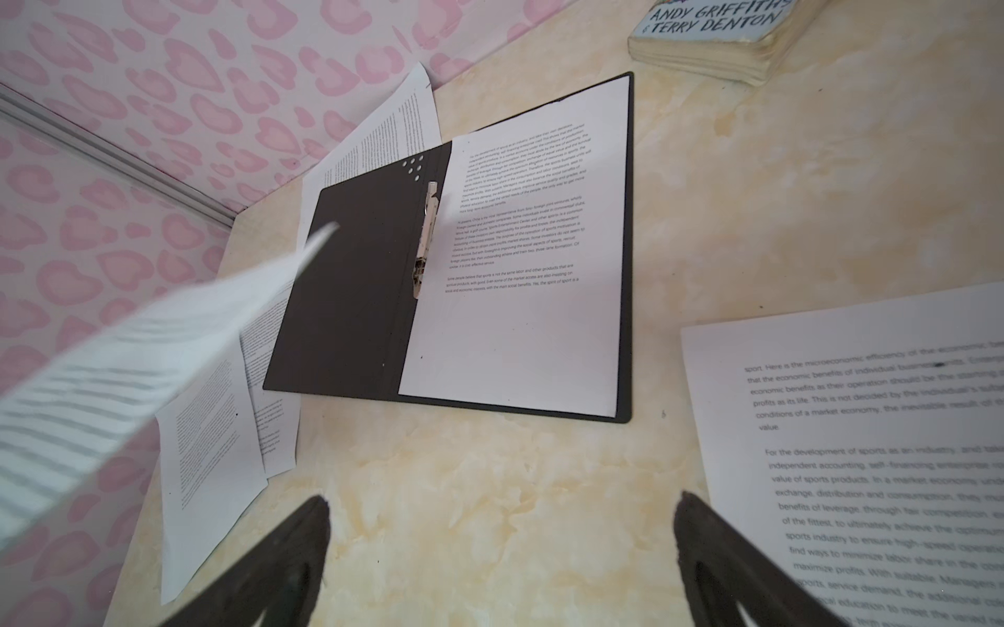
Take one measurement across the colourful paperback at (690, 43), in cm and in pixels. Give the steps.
True span ≈ 12.7 cm
Endpoints: (628, 43), (794, 43)
Span in the image = 794 - 628 = 166 px
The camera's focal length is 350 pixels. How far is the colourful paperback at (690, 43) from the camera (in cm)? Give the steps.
Depth = focal length × true span / span in the image = 350 × 12.7 / 166 = 26.8 cm
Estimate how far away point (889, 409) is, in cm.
18.0
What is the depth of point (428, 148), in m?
0.468
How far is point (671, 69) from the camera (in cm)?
31.3
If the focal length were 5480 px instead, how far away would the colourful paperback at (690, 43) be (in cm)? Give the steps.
Depth = focal length × true span / span in the image = 5480 × 12.7 / 166 = 419.3 cm
